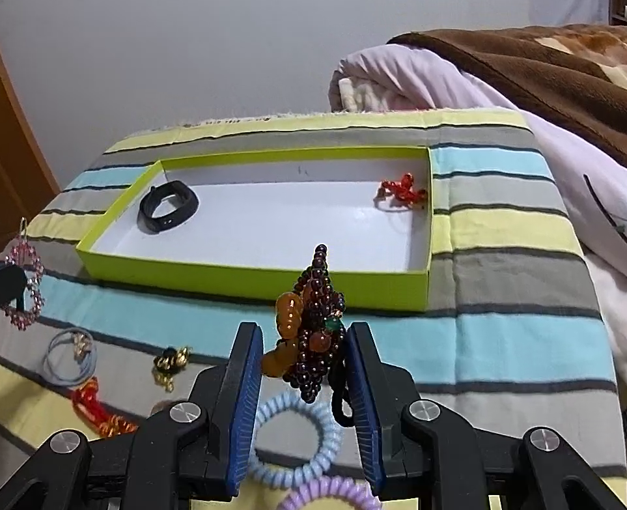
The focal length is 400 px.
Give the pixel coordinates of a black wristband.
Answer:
[168, 206]

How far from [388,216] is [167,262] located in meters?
0.17

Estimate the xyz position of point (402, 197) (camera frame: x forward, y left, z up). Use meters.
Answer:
(0.316, -0.071, 0.046)

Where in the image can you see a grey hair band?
(69, 358)

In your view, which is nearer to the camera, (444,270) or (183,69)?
(444,270)

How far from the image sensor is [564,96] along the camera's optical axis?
503 millimetres

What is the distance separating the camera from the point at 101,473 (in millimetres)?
63

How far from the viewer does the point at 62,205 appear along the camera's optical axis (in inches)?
17.18

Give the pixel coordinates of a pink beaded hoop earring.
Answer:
(27, 293)

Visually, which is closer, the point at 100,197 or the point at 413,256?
the point at 413,256

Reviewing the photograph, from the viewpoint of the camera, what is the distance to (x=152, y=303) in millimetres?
282

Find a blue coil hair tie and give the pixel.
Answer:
(297, 439)

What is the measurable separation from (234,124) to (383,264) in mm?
337

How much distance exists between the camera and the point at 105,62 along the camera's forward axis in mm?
1088

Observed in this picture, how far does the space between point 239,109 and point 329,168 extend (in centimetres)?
111.5

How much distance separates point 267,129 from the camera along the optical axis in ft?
1.56

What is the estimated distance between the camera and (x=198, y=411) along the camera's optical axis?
79 mm

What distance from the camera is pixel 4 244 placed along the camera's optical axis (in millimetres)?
1045

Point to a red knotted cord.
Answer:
(101, 410)

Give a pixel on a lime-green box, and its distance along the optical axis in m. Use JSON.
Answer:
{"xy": [238, 277], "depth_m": 0.252}

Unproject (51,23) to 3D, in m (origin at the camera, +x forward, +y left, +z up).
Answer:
(0.935, 0.852, 0.743)

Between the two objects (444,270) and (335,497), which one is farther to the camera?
(444,270)

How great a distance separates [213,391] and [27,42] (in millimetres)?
1449
